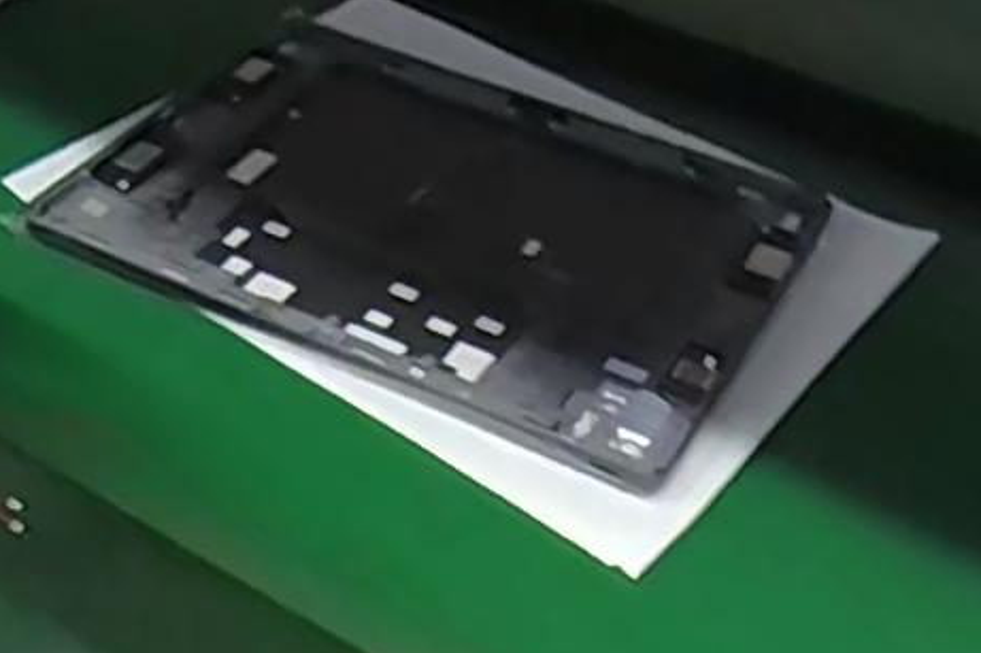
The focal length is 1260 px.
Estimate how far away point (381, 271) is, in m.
0.467
